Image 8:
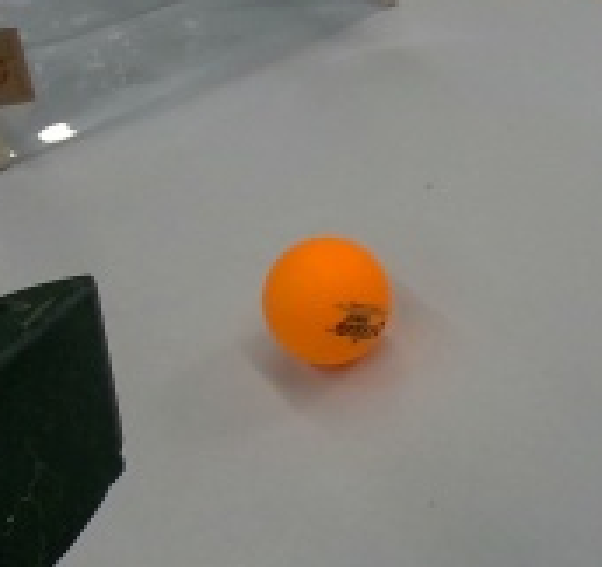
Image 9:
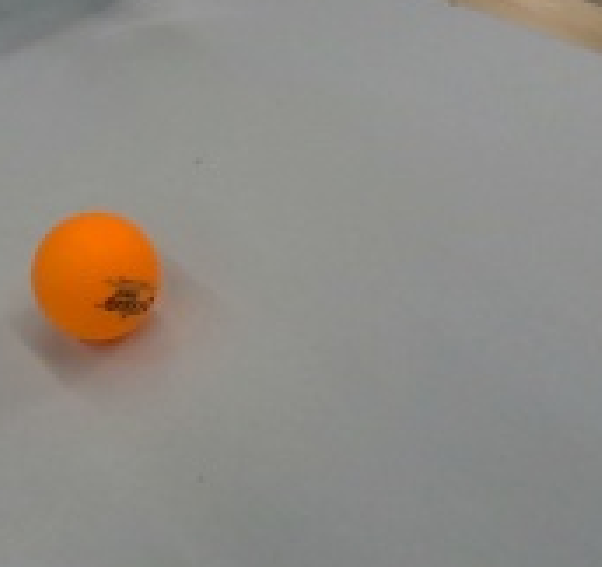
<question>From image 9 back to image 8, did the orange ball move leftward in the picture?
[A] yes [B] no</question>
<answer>[B] no</answer>
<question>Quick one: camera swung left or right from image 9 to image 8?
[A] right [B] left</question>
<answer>[B] left</answer>
